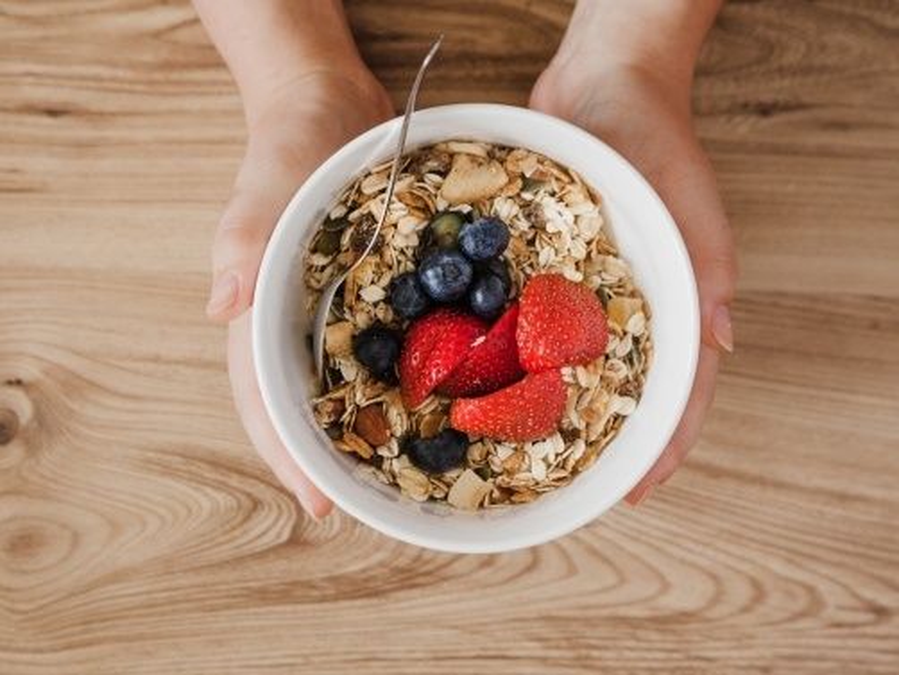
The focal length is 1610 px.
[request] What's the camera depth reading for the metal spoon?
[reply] 52.7 cm
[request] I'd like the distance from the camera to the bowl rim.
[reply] 52.1 cm
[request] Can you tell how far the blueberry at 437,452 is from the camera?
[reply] 53.9 cm
